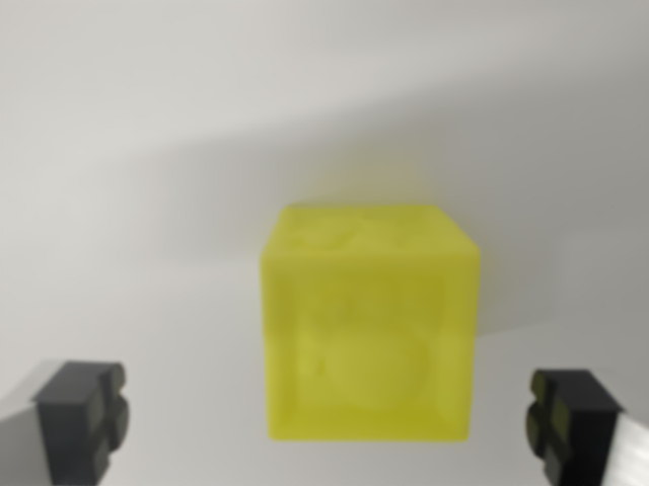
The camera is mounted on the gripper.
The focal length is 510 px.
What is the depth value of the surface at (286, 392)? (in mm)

Estimated at 133 millimetres.

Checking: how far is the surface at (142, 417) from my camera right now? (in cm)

Roughly 19.7 centimetres.

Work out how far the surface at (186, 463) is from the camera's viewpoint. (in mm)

It's 203 millimetres away.

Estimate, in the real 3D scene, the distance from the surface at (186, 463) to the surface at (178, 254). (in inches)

I'd say 3.4 inches.

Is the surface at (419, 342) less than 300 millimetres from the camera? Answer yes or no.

yes

